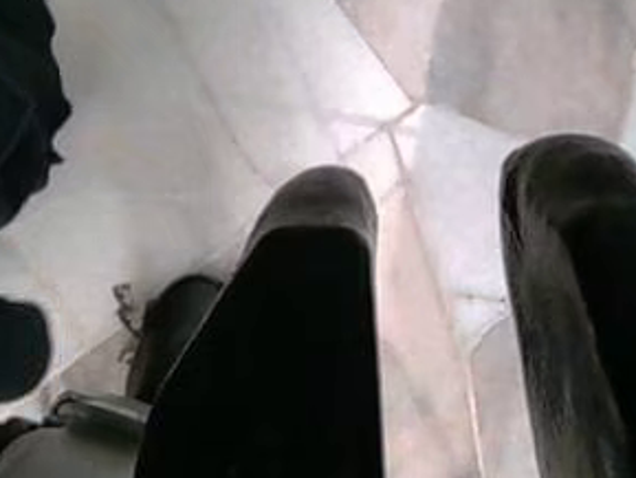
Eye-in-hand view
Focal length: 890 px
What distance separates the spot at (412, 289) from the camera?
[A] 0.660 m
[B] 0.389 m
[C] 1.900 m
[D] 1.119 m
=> [A] 0.660 m
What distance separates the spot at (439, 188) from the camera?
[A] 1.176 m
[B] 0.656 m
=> [B] 0.656 m
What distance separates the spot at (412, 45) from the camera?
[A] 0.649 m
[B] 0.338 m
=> [A] 0.649 m
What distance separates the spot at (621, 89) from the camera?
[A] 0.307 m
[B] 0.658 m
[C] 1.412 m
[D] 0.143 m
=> [B] 0.658 m
